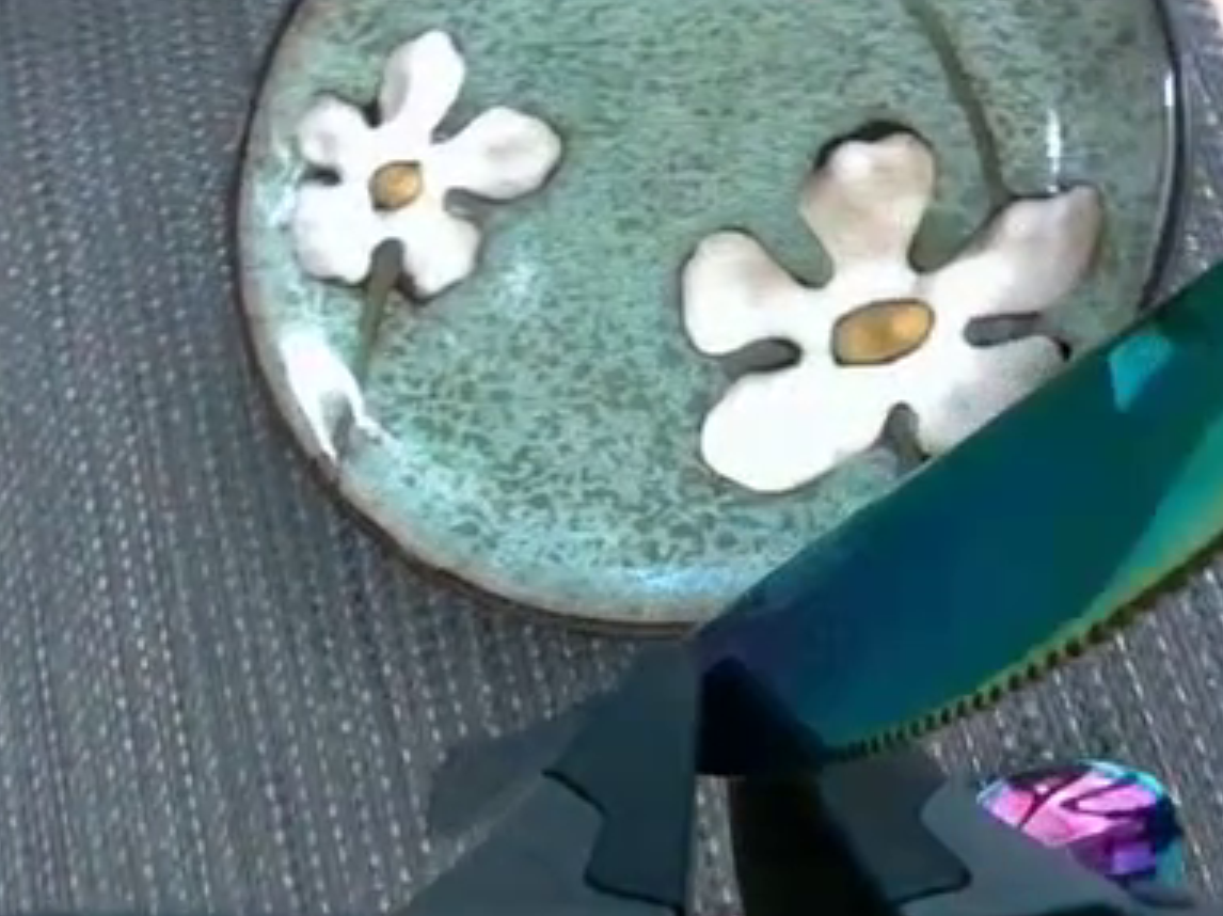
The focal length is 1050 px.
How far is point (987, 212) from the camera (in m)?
0.216
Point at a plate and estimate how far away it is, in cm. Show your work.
Position in the image: (702, 209)
Edge pixels: (241, 289), (1144, 289)
Span in pixels = 1144 - 241 = 903 px
Physical span: about 18.8 cm
Depth = focal length * physical span / span in pixels = 1050 * 18.8 / 903 = 21.9 cm
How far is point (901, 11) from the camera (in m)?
0.226
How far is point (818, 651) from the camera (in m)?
0.082
